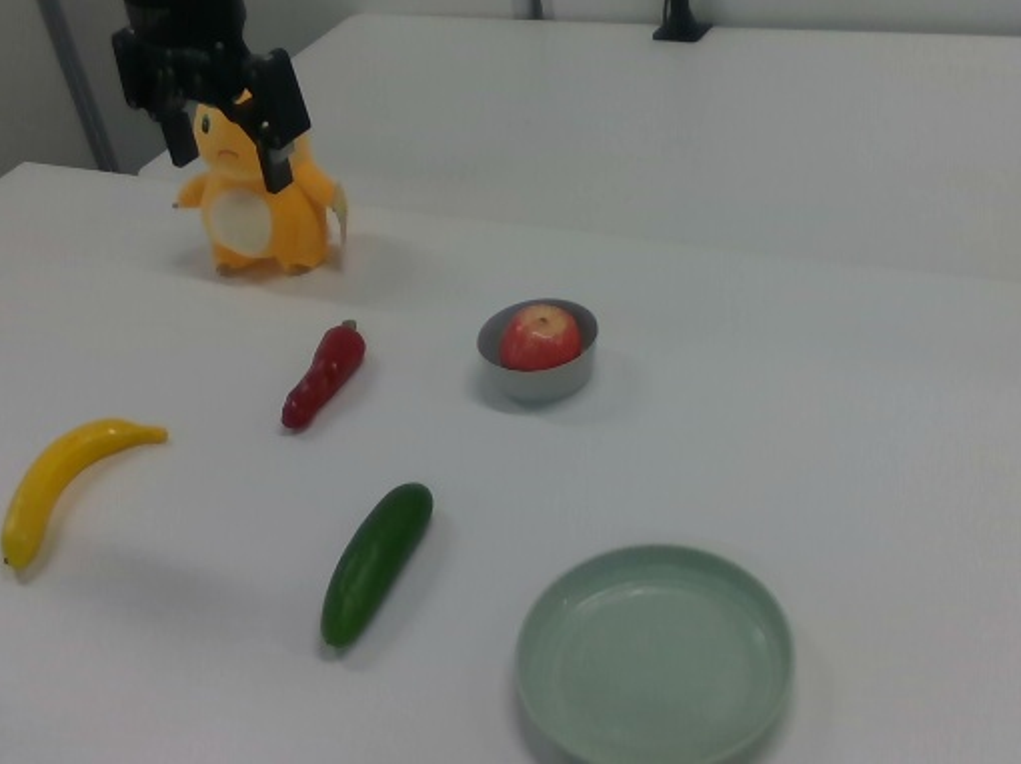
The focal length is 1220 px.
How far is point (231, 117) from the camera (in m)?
0.819
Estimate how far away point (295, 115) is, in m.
0.820
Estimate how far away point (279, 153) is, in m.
0.835
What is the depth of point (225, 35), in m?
0.793
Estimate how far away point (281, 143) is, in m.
0.813
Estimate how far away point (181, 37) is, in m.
0.780
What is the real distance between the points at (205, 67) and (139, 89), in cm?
8.1
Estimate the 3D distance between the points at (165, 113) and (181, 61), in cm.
5.6
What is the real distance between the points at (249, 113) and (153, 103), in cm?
9.9
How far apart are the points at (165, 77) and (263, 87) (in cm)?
8.5
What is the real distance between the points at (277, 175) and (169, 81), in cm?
9.6
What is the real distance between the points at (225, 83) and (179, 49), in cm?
4.0
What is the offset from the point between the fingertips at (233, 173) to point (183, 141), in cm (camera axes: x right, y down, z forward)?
-3.9, -2.4, 1.0
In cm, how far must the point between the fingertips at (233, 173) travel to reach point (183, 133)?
4.9
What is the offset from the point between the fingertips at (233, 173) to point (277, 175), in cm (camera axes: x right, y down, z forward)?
3.9, 0.5, -3.8
